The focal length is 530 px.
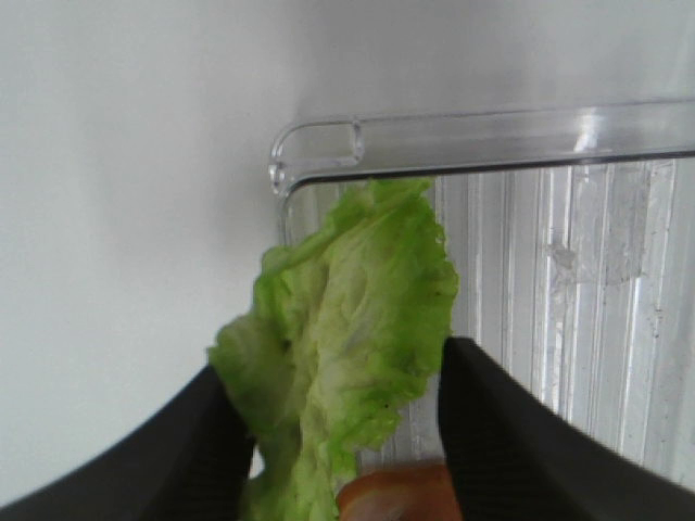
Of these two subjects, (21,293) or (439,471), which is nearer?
(21,293)

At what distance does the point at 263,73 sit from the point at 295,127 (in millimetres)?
19

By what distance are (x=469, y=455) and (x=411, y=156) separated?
9.9 cm

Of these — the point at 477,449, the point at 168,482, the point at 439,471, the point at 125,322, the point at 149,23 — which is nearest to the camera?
the point at 168,482

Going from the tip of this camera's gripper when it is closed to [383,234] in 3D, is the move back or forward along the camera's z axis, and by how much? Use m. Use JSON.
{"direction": "forward", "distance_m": 0.042}

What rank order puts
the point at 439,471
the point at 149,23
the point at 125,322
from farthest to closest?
the point at 439,471, the point at 125,322, the point at 149,23

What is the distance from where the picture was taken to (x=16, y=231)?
17.0 cm

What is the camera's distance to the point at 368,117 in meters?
0.169

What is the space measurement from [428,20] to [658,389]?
156mm

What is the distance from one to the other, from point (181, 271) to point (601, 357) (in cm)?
15.2

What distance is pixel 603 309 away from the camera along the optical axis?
192 mm

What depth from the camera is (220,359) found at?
3.86 inches

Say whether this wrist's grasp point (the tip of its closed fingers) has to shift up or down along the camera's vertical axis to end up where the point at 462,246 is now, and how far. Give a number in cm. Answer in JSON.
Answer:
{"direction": "up", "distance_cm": 2.8}

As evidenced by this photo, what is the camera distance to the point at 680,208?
0.183 m

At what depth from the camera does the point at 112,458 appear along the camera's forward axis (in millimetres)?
74

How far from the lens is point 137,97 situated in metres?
0.162

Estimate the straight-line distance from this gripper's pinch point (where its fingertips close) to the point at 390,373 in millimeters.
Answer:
52

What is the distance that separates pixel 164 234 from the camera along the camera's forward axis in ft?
0.571

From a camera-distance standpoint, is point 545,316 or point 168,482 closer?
point 168,482

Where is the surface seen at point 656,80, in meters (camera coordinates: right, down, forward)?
(0.099, -0.050, 0.172)

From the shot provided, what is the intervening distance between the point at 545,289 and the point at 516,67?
76mm

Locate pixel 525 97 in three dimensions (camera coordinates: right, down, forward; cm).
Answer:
(5.7, -4.4, 17.1)

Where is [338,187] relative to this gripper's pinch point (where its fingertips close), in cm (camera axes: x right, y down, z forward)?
(-0.2, -4.8, 5.3)

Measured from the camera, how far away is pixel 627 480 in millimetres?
67

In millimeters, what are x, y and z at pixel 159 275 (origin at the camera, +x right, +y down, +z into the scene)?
(-61, 13, 177)

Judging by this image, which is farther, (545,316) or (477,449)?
(545,316)

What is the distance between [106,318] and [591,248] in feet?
0.543
